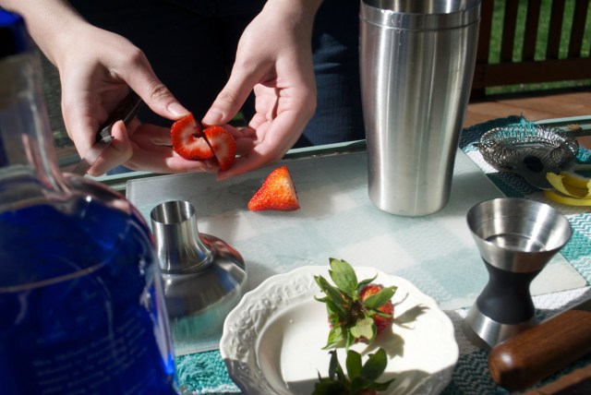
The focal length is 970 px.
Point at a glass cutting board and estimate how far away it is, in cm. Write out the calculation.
Location: (348, 227)
Edge pixels: (126, 186), (584, 282)
Size in pixels = √((584 − 126)² + (282 − 186)²) = 468 px
Physical size ≈ 36.0 cm
Depth = focal length × physical size / size in pixels = 970 × 36.0 / 468 = 74.6 cm
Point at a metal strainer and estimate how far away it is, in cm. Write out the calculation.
Location: (529, 151)
Edge pixels: (478, 146), (575, 155)
Size in pixels = √((575 − 478)² + (155 − 146)²) = 97 px
Physical size ≈ 8.1 cm
Depth = focal length × physical size / size in pixels = 970 × 8.1 / 97 = 81.0 cm
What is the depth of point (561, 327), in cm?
56.0
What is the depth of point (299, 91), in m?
0.80
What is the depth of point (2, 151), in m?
0.46
